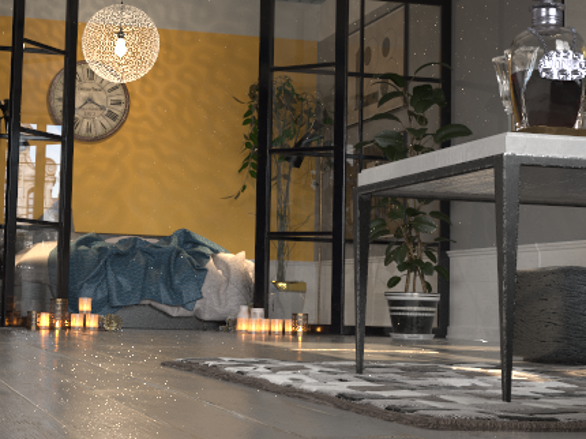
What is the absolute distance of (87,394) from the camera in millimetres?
2239

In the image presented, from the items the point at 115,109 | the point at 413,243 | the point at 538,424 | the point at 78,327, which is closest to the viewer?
the point at 538,424

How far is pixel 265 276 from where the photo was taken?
804 cm

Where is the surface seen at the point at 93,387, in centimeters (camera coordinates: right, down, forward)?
(-41, 34, 243)

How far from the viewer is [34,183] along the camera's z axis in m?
7.34

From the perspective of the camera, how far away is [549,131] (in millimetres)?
2336

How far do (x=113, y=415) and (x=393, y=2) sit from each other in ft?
22.9

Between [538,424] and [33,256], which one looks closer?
[538,424]

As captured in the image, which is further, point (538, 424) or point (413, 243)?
point (413, 243)

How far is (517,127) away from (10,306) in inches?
203

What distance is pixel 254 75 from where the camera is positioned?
1096 centimetres

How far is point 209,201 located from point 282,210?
2.80 metres

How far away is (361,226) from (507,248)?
70 centimetres

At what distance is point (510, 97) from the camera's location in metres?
2.70

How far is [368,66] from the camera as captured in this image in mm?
8426

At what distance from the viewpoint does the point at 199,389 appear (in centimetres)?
244

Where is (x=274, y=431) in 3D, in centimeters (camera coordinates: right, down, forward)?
(-3, 30, 174)

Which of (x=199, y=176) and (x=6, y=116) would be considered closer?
(x=6, y=116)

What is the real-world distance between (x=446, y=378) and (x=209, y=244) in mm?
6137

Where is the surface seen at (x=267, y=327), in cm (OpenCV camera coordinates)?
(-17, 70, 779)

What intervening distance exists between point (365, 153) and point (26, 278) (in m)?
2.53

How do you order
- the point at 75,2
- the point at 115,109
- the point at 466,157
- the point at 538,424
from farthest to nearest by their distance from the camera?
the point at 115,109
the point at 75,2
the point at 466,157
the point at 538,424

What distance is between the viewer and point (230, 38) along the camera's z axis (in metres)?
10.9
